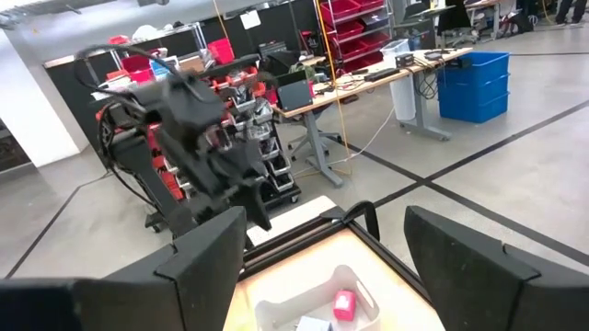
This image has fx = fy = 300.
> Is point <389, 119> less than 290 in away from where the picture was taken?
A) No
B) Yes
B) Yes
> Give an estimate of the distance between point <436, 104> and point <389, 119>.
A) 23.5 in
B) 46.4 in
A) 23.5 in
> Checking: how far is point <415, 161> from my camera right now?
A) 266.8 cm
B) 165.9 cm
A) 266.8 cm
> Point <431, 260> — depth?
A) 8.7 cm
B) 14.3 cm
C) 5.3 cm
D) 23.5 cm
A) 8.7 cm
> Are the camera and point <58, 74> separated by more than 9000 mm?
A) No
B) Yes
A) No
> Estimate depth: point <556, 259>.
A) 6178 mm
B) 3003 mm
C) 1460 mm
C) 1460 mm
